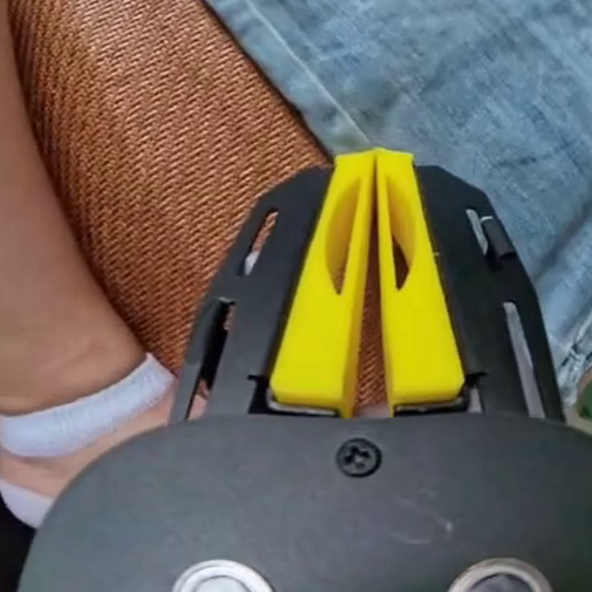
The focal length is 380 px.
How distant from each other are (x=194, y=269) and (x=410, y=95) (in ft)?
0.47

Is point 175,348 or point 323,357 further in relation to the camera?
point 175,348

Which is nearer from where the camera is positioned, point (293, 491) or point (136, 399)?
point (293, 491)

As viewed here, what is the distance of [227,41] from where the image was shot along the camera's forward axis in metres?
0.17

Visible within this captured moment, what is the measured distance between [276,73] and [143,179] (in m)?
0.09

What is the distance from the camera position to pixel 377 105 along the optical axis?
0.570 feet

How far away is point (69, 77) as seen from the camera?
174mm

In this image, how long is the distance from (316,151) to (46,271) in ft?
0.50

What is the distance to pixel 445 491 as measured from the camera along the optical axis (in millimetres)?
49

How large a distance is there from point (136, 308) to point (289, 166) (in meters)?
0.11

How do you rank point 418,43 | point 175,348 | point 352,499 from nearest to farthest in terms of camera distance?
point 352,499 < point 418,43 < point 175,348

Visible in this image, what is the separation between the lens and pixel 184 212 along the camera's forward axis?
0.19 metres

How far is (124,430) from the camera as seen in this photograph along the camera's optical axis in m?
0.20

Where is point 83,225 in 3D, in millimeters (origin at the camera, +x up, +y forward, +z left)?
(30, 198, 118)

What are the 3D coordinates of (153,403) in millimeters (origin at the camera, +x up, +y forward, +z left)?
(-59, 205, 76)

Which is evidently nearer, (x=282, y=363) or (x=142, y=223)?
(x=282, y=363)

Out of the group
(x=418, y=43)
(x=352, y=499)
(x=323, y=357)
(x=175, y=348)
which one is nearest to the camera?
(x=352, y=499)

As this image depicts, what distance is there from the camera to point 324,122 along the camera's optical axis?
0.578 feet

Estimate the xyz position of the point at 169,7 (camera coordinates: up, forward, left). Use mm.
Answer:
(147, 167, 79)

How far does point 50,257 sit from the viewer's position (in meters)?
0.18

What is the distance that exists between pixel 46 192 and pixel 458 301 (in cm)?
20.7

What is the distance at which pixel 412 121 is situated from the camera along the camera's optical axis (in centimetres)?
17.6

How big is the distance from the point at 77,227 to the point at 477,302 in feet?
0.67
